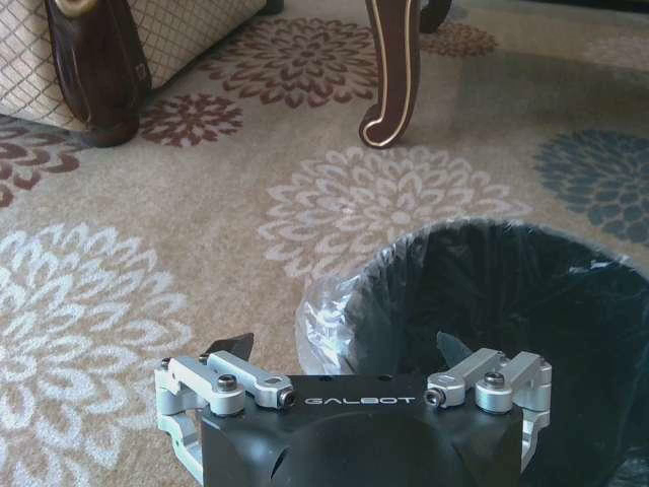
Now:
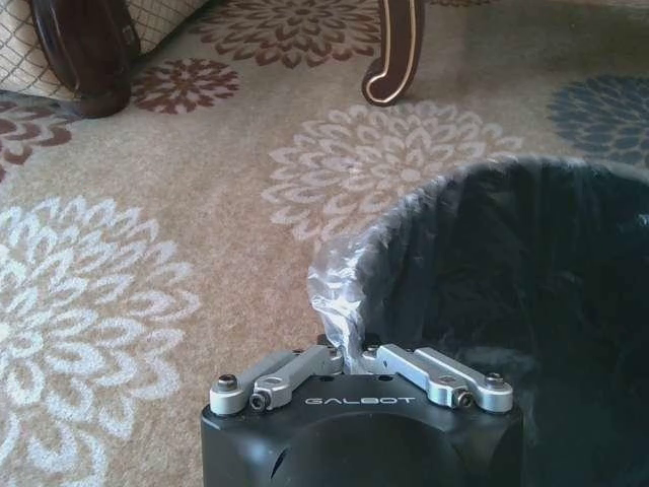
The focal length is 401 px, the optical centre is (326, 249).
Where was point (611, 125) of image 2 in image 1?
[594, 178]
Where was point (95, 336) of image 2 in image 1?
[88, 363]
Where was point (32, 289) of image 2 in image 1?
[30, 314]
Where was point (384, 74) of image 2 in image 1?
[381, 119]
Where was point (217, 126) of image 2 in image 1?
[219, 161]
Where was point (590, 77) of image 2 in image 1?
[576, 131]
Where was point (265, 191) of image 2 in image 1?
[261, 227]
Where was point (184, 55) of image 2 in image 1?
[192, 90]
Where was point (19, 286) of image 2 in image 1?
[18, 310]
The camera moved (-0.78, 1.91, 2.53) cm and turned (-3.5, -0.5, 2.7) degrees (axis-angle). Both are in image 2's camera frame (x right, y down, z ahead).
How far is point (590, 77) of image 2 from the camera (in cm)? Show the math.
Match in image 1: (576, 131)
Lens distortion: small
Corrected for the turn = (576, 131) rotated by (3.5, 0.5, -2.7) degrees = (580, 91)
Parallax in y = 91 - 77 = 14 px
Pixels from centre = 91 - 249 = -158 px
Depth = (focal length × move down - pixels from centre × move ahead) / parallax = (401 × 1.91 - (-158) × 2.53) / 14 = (765.91 - (-399.74)) / 14 = 1165.65 / 14 = 83.3 cm
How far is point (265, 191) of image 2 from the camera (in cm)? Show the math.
Match in image 1: (261, 227)
Lens distortion: small
Corrected for the turn = (261, 227) rotated by (3.5, 0.5, -2.7) degrees = (263, 205)
Parallax in y = 205 - 191 = 14 px
Pixels from centre = 205 - 249 = -44 px
Depth = (focal length × move down - pixels from centre × move ahead) / parallax = (401 × 1.91 - (-44) × 2.53) / 14 = (765.91 - (-111.32)) / 14 = 877.23 / 14 = 62.7 cm
